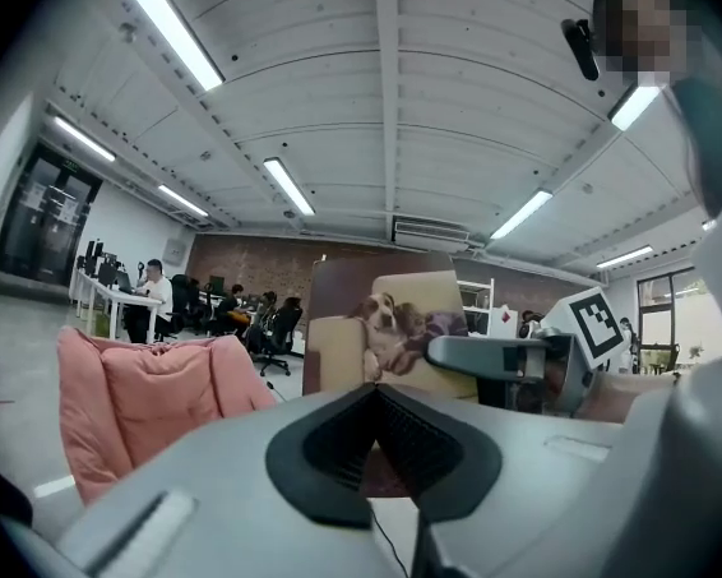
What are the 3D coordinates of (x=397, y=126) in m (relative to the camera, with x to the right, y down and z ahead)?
(0.354, -1.708, 1.657)

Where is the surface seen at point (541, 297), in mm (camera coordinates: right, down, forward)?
(4419, 202, 3613)

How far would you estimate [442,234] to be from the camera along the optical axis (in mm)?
3295

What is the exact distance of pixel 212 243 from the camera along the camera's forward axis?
15.220 ft

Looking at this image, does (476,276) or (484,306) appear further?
(476,276)

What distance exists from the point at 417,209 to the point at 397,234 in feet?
1.925

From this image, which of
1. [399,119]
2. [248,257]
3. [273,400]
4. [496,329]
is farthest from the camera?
[248,257]

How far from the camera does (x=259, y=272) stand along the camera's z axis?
4.338 metres

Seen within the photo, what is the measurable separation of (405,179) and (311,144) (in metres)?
1.342

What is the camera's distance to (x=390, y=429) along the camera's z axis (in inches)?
3.47

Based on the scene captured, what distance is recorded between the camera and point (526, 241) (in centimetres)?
316.8

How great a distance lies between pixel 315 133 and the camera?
1.907 metres

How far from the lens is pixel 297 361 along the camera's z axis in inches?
129.51

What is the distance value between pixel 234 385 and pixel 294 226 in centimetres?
412.5

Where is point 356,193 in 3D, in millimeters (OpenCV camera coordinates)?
(-88, -1598, 3032)

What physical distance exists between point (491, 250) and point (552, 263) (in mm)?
1829

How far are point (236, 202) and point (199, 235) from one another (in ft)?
7.793

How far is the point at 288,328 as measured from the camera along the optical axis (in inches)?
107.60

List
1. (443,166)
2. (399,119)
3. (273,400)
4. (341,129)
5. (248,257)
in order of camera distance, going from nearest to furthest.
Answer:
1. (273,400)
2. (399,119)
3. (341,129)
4. (443,166)
5. (248,257)

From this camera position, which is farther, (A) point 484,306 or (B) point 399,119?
(A) point 484,306

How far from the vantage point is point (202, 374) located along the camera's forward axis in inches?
21.72

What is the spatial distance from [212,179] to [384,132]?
325.9cm
